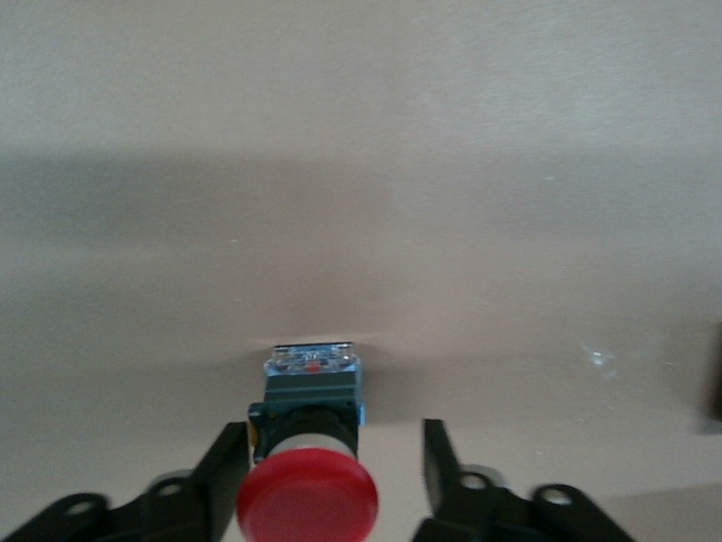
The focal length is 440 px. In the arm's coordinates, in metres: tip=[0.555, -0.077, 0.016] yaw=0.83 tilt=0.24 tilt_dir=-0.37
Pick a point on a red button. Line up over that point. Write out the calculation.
Red button: at (306, 479)
Where the gripper would land: (335, 399)
Error right in the picture ≈ -0.008 m
Error up in the picture ≈ 0.027 m (measured parallel to the ground, though from here the point appears below the landing spot)
Picture right, in the arm's axes = (cos(yaw), sin(yaw)) = (cos(0.83), sin(0.83)) = (0.675, 0.738)
Picture up, in the arm's axes = (-sin(yaw), cos(yaw)) = (-0.738, 0.675)
Move = error right * picture right + error up * picture up = -0.008 * (0.675, 0.738) + 0.027 * (-0.738, 0.675) = (-0.025, 0.012) m
New position = tip + move = (0.555, -0.077) + (-0.025, 0.012) = (0.530, -0.065) m
Length of the move = sqrt((-0.025)^2 + 0.012^2) = 0.028 m
Lined up already (within 0.02 m)? 0.028 >= 0.02, so no
